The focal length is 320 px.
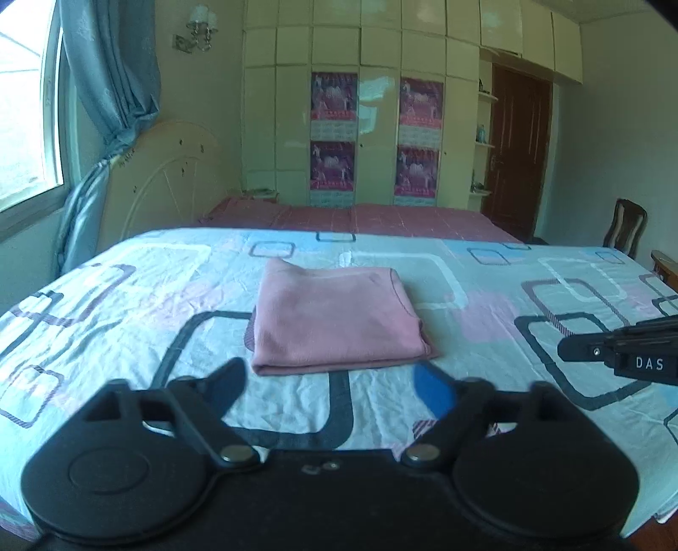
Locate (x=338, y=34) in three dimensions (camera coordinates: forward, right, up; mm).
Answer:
(2019, 55, 2144)

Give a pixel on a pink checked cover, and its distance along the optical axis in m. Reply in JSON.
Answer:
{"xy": [382, 218], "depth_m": 1.875}

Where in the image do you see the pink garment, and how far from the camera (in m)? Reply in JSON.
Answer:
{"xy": [335, 317], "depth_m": 0.449}

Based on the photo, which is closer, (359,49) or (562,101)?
(359,49)

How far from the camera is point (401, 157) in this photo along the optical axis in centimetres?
255.7

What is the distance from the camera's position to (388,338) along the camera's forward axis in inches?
16.63

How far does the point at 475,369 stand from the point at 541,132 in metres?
3.71

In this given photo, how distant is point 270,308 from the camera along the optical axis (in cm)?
44.4

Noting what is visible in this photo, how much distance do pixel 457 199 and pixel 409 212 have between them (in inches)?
39.93

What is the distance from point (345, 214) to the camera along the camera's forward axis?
6.903ft

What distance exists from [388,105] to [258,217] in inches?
59.74

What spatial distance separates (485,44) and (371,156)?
1608 millimetres

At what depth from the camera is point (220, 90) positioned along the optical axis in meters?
1.84

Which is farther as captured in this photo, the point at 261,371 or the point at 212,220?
the point at 212,220

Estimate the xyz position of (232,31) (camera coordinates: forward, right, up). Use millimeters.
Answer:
(1783, -790, 2046)

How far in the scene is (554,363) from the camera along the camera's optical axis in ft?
1.29

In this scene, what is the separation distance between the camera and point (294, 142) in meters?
2.52

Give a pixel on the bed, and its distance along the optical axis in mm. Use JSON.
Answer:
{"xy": [127, 296], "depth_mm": 506}

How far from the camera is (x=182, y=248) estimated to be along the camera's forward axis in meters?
0.73

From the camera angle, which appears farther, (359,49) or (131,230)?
(359,49)

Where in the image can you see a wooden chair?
(627, 229)
